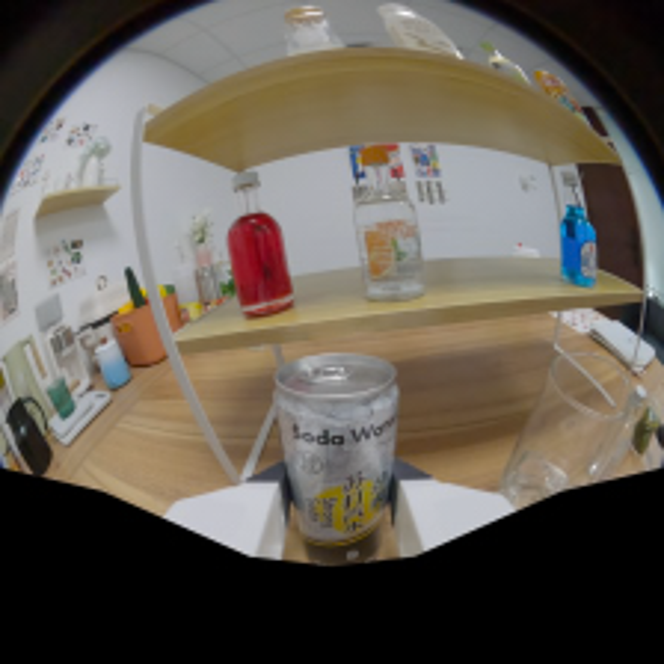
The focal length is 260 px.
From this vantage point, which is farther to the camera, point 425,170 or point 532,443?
point 425,170

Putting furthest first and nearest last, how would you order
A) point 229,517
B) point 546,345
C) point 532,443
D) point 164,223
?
point 164,223, point 546,345, point 532,443, point 229,517

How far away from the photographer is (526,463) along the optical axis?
0.299 feet

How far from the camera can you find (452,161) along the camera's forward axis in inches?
59.49

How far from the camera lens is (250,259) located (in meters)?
0.15

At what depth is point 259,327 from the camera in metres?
0.14

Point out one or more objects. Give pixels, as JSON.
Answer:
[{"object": "empty glass", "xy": [582, 431]}]

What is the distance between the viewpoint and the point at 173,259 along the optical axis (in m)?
1.09

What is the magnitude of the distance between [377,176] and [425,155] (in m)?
1.99

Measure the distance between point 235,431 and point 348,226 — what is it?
70.01 inches

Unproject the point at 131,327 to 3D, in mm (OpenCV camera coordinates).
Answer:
(-489, -15, 492)

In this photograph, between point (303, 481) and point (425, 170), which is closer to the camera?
point (303, 481)

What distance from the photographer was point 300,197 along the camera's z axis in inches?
68.43

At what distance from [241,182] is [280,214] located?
1.87 m

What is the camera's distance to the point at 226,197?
1.64 m

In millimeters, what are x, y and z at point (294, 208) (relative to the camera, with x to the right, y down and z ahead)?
(-279, -939, 1775)

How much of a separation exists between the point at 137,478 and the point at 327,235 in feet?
6.17

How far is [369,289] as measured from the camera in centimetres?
15.6
